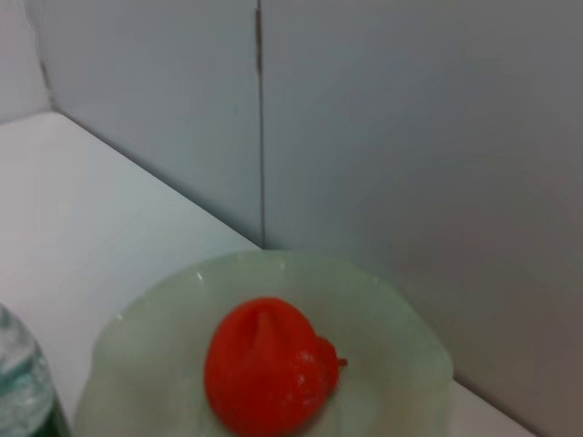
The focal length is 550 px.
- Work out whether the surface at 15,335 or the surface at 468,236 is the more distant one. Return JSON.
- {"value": "surface at 468,236"}
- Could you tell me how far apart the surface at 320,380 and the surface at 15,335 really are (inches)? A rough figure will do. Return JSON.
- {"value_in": 7}
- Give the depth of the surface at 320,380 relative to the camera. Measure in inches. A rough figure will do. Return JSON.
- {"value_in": 13}
